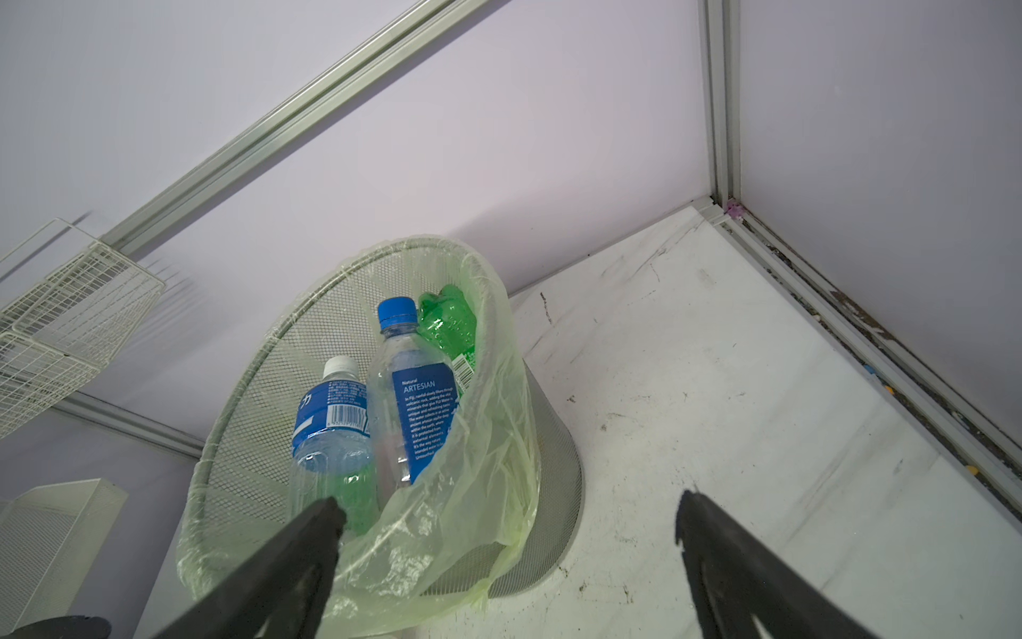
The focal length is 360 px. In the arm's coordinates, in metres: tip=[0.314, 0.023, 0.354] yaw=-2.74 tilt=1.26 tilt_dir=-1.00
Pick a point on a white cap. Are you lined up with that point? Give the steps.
White cap: at (338, 365)
Where the gripper would land if lowered straight down: (679, 627)
Offset right in the picture ≈ -0.220 m
Offset up in the picture ≈ 0.167 m
Picture right, in the arm's axes = (cos(yaw), sin(yaw)) = (cos(-2.74), sin(-2.74)) = (-0.920, -0.391)
Picture up, in the arm's axes = (-sin(yaw), cos(yaw)) = (0.391, -0.920)
Move = offset right × picture right + offset up × picture up = -0.220 × (-0.920, -0.391) + 0.167 × (0.391, -0.920) = (0.268, -0.068) m
Goal = tip + move = (0.314, 0.023) + (0.268, -0.068) = (0.582, -0.045) m
Distance to move = √(0.268² + (-0.068)²) = 0.276 m
Lined up (within 0.02 m)? 0.276 ≥ 0.02, so no
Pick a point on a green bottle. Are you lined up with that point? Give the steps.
Green bottle: at (445, 313)
Where the gripper would land if lowered straight down: (679, 627)
Offset right in the picture ≈ -0.111 m
Offset up in the picture ≈ 0.194 m
Picture right, in the arm's axes = (cos(yaw), sin(yaw)) = (cos(-2.74), sin(-2.74)) = (-0.920, -0.391)
Picture up, in the arm's axes = (-sin(yaw), cos(yaw)) = (0.391, -0.920)
Move = offset right × picture right + offset up × picture up = -0.111 × (-0.920, -0.391) + 0.194 × (0.391, -0.920) = (0.178, -0.135) m
Goal = tip + move = (0.314, 0.023) + (0.178, -0.135) = (0.492, -0.112) m
Distance to move = √(0.178² + (-0.135)²) = 0.223 m
Lined up (within 0.02 m)? 0.223 ≥ 0.02, so no
